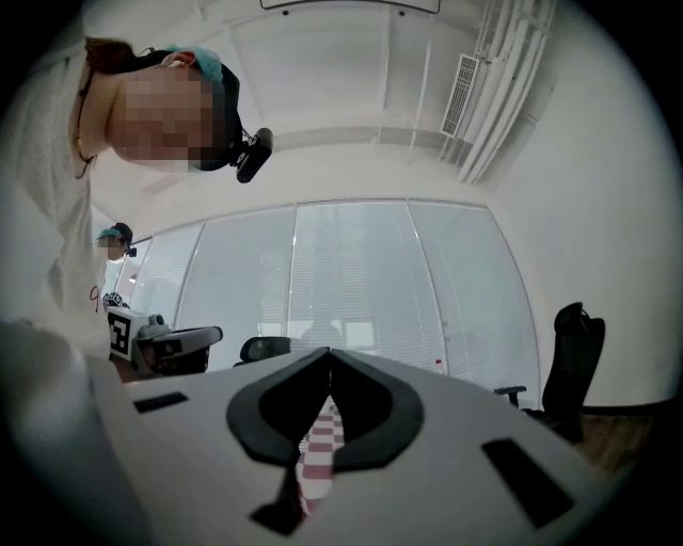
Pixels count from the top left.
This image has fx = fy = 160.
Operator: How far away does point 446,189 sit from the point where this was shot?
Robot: 1530mm or so.
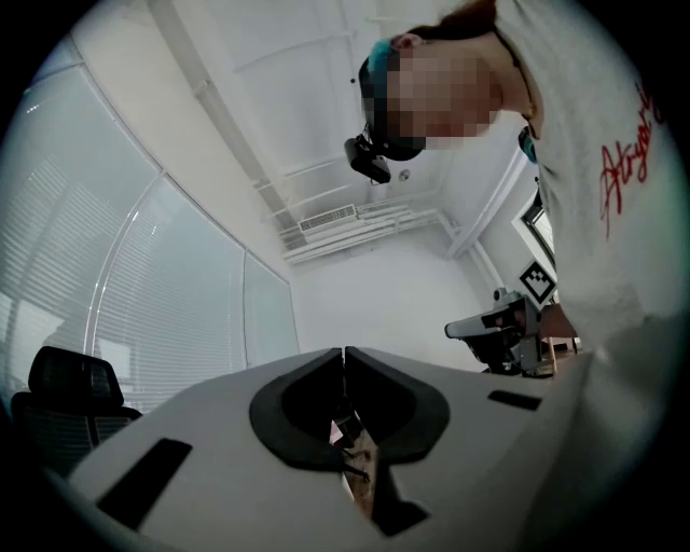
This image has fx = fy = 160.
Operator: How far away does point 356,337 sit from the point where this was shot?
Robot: 2333mm or so.
